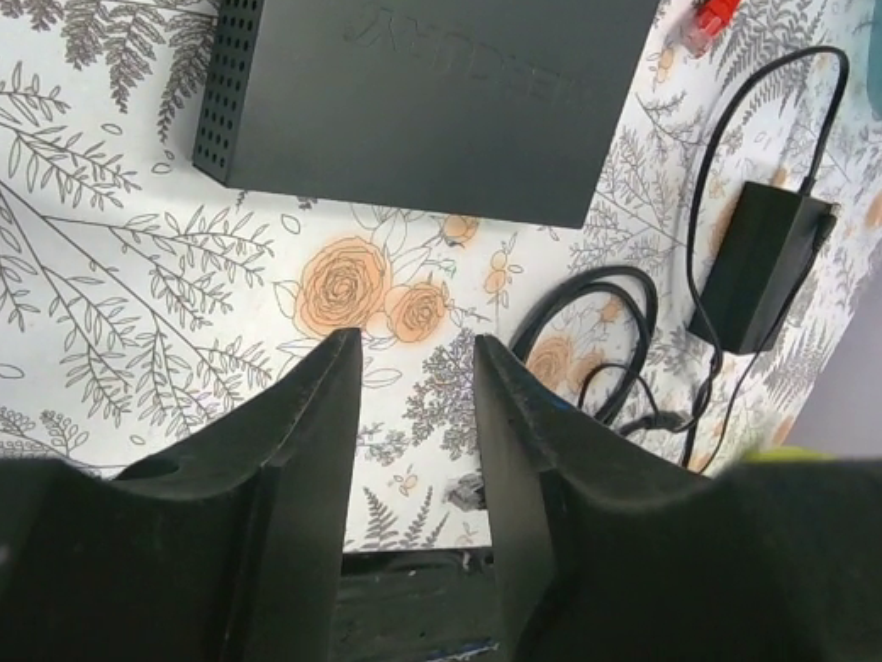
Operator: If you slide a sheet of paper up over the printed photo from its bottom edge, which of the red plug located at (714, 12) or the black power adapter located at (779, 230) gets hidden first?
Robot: The black power adapter.
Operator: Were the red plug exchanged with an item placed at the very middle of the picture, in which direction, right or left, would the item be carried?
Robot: Right.
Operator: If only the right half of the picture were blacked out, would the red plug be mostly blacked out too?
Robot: Yes.
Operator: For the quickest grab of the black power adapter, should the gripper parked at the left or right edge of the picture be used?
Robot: Right.
